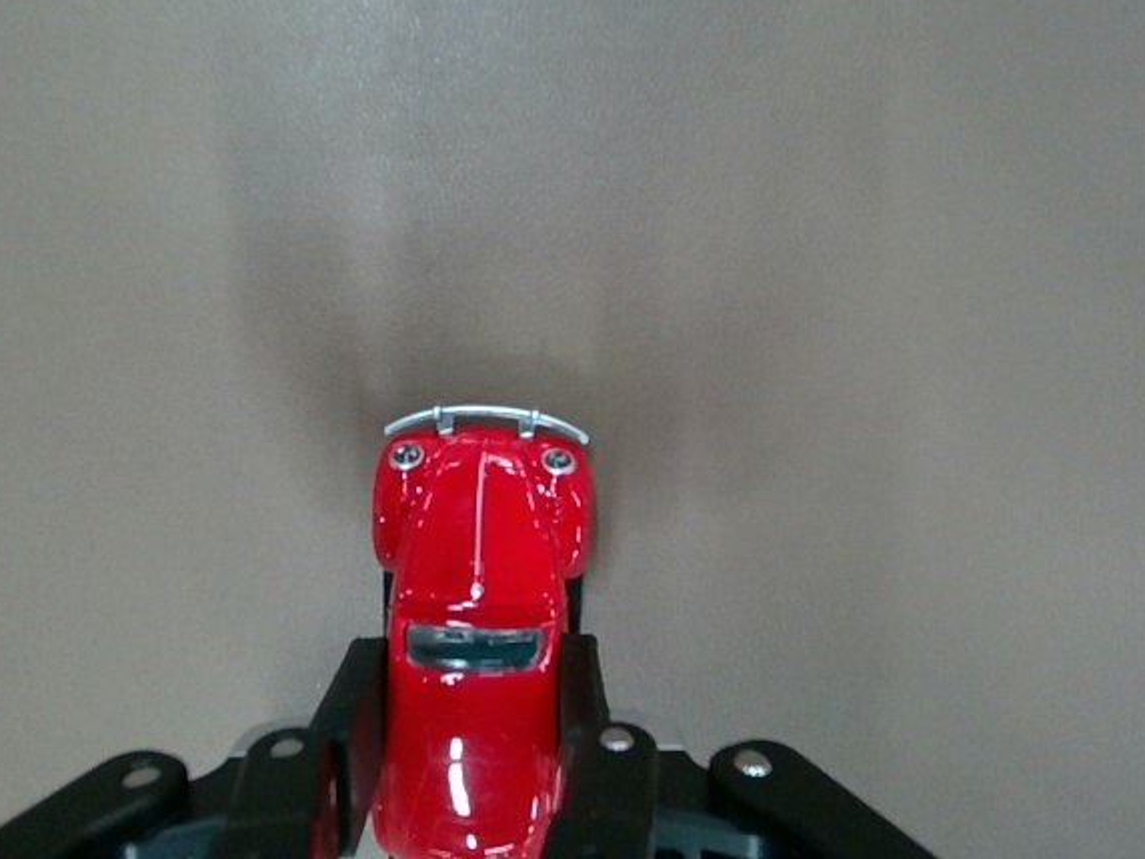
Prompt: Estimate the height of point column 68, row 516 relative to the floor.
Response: 0.0 inches.

